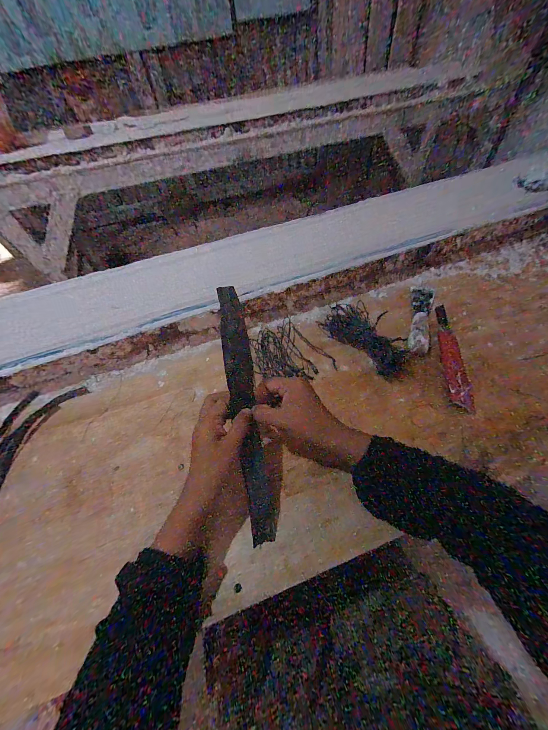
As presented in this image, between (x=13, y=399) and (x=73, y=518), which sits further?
(x=13, y=399)

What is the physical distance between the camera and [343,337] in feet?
1.51

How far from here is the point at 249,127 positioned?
1034 millimetres

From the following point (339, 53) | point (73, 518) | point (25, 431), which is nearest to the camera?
point (73, 518)

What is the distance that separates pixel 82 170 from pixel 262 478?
1214mm

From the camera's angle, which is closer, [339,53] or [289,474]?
[289,474]

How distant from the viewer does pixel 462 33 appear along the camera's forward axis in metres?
0.71

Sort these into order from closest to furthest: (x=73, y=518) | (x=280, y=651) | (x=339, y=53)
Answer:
(x=280, y=651) < (x=73, y=518) < (x=339, y=53)

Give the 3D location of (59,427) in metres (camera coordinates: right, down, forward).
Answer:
(-0.323, 0.094, 0.410)

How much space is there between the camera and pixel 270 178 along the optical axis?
3.641 feet

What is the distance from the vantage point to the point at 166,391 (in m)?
0.43

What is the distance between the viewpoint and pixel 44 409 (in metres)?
0.42

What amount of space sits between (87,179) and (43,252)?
345 millimetres

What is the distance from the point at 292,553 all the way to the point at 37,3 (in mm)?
2173

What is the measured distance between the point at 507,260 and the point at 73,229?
139.2 centimetres

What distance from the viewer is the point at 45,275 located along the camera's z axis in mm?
1127

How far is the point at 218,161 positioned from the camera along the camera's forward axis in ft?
3.55

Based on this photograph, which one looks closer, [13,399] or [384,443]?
[384,443]

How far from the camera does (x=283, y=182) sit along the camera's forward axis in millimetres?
1102

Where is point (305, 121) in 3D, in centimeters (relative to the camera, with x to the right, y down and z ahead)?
(12.7, -97.3, 108.7)

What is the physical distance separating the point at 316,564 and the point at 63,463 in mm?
358

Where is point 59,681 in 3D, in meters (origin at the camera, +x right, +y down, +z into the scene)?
(-0.203, 0.299, 0.257)

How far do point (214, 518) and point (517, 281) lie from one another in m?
0.67
